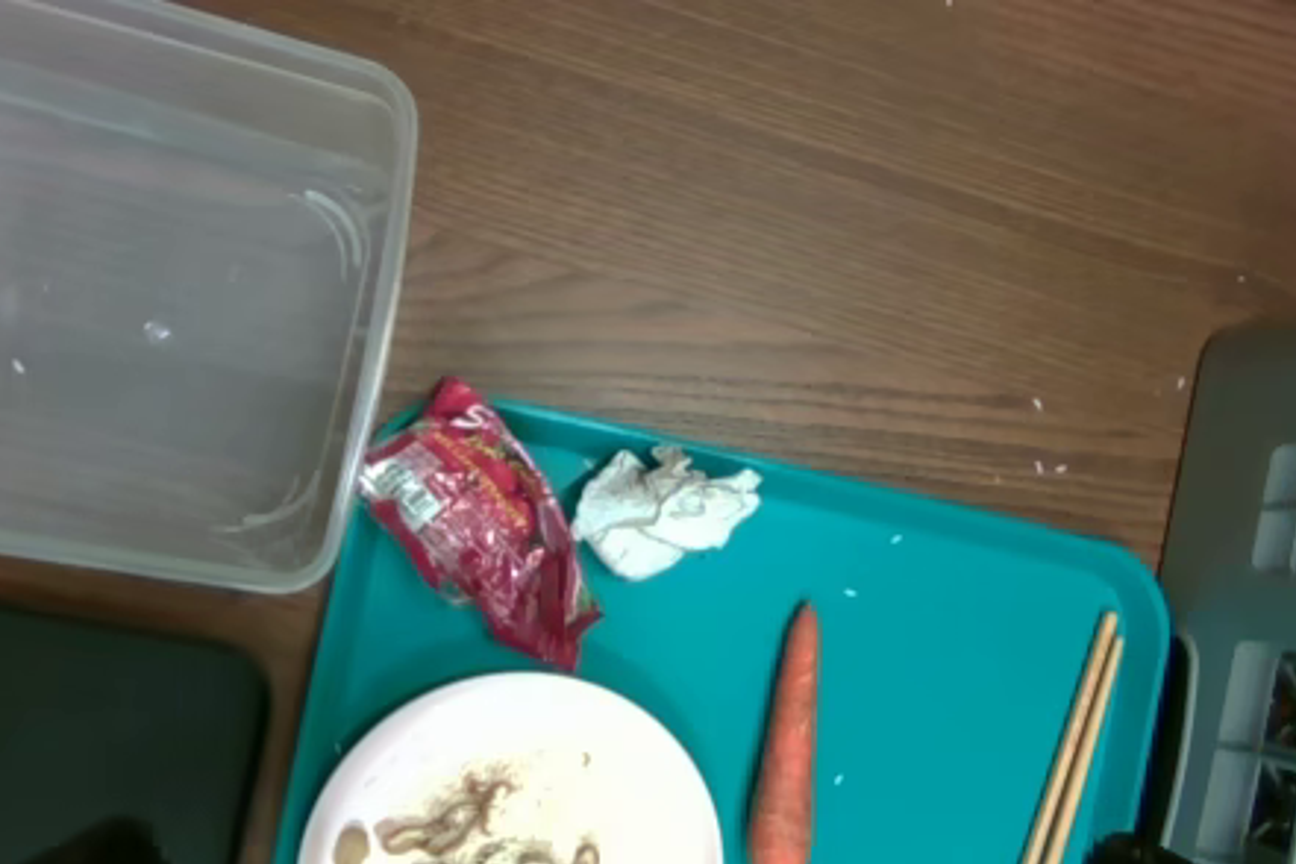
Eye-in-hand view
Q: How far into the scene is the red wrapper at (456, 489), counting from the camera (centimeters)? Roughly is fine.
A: approx. 41 cm
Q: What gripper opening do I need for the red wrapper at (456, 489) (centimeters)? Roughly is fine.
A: approx. 7 cm
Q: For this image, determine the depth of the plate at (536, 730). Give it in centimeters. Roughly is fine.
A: approx. 43 cm
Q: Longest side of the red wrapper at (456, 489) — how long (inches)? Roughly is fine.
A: approx. 5 in
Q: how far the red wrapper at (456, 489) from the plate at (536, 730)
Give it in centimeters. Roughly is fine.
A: approx. 11 cm
